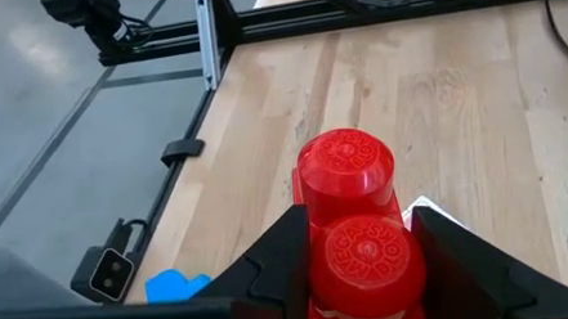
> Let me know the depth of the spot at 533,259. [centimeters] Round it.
33
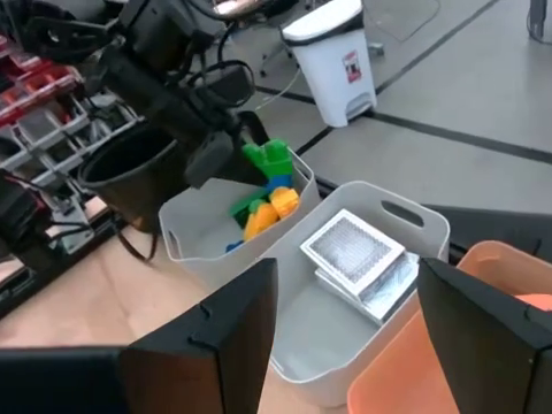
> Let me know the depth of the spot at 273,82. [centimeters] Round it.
322
